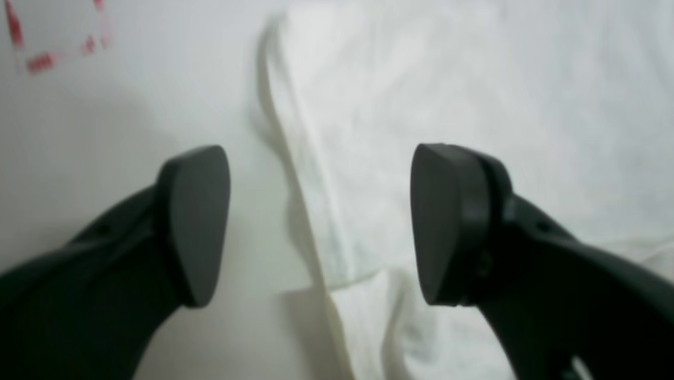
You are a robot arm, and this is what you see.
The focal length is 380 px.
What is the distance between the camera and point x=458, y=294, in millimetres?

88 mm

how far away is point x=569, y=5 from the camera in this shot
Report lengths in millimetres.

203 mm

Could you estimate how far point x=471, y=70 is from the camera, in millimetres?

211 mm

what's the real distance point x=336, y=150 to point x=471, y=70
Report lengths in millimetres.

88 mm

